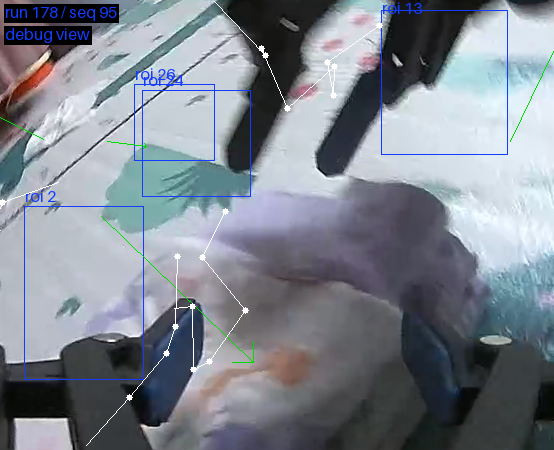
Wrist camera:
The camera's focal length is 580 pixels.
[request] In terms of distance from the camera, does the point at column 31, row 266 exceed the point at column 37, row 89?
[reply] No.
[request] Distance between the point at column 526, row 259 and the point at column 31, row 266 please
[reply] It's about 415 mm.
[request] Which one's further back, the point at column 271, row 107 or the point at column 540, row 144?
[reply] My answer is the point at column 540, row 144.
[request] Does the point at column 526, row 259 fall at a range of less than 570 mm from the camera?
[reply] Yes.
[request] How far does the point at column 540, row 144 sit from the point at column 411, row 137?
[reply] It's about 91 mm.
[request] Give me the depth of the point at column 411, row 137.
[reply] It's roughly 371 mm from the lens.
